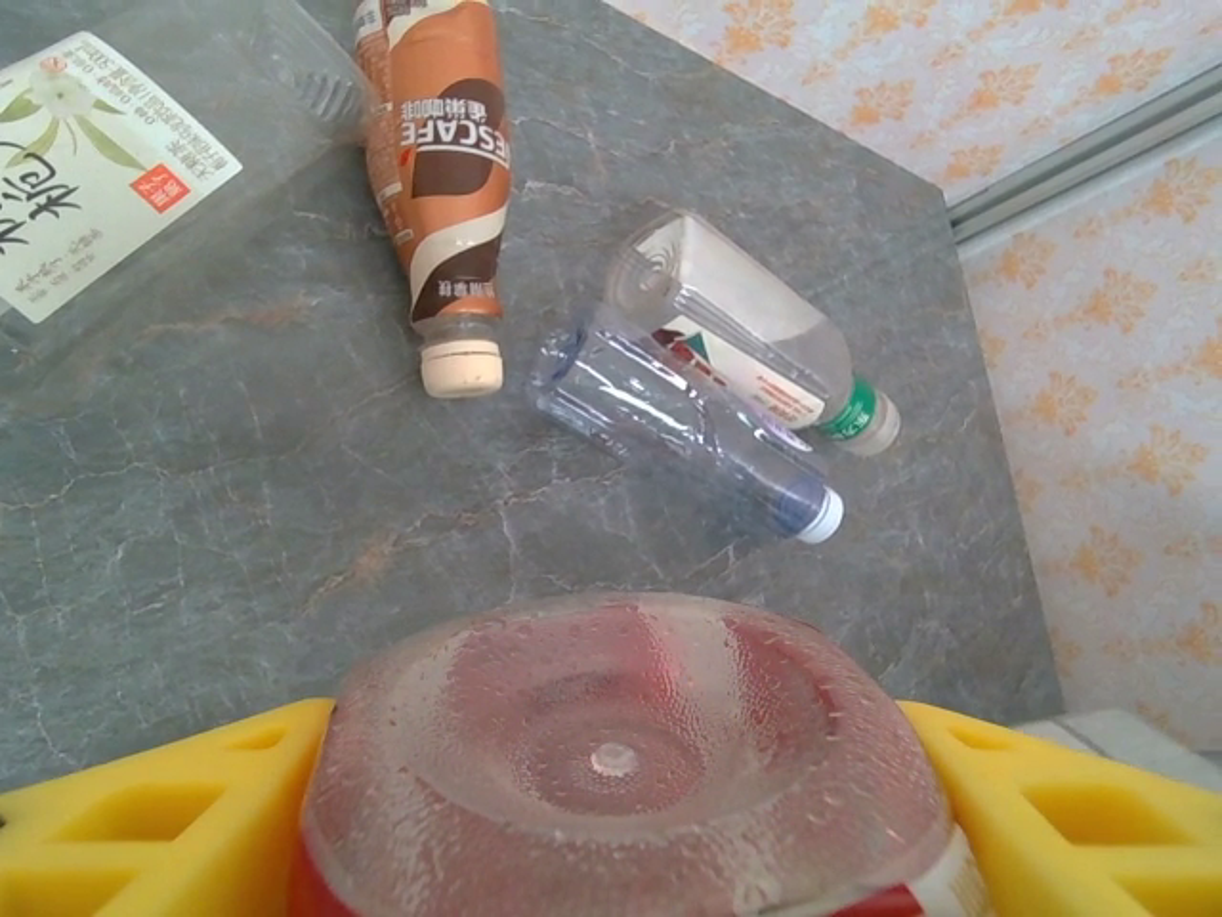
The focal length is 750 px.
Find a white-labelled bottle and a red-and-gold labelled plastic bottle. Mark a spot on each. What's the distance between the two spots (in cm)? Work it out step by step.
White-labelled bottle: at (115, 153), depth: about 21.4 cm
Red-and-gold labelled plastic bottle: at (615, 736), depth: about 7.6 cm
Offset across the image: about 18.3 cm
Depth offset = 21.4 - 7.6 = 13.8 cm
Total distance = sqrt(offset across the image^2 + depth offset^2) = sqrt(18.3^2 + 13.8^2) = 22.9 cm
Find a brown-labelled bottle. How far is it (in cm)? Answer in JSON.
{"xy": [443, 172], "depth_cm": 28.6}
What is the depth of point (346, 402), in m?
0.292
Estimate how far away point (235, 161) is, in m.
0.236
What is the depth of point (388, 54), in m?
0.289
